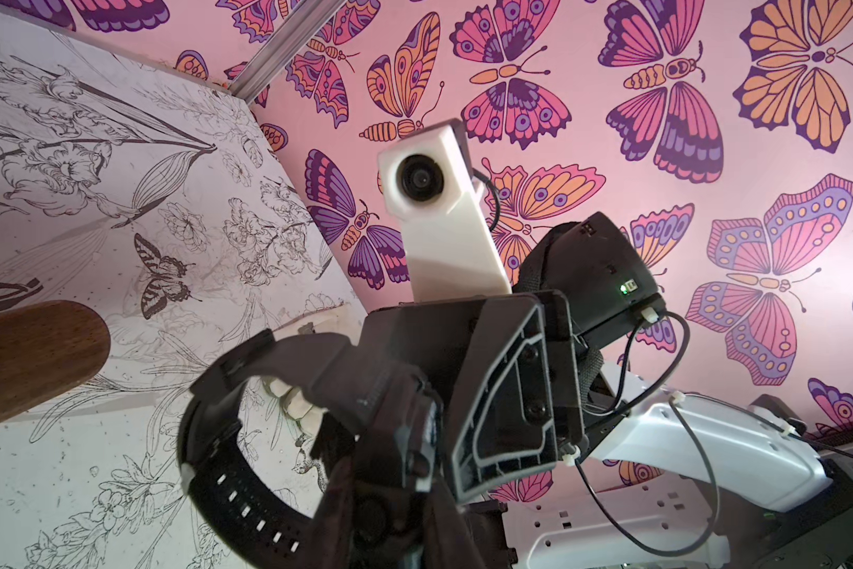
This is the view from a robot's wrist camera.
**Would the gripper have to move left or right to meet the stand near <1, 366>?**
left

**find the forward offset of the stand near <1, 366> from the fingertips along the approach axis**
7.7 cm

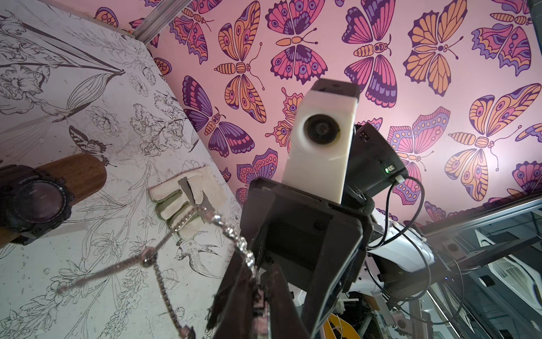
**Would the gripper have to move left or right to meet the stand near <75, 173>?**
left

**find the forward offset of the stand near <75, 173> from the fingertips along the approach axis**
13.3 cm

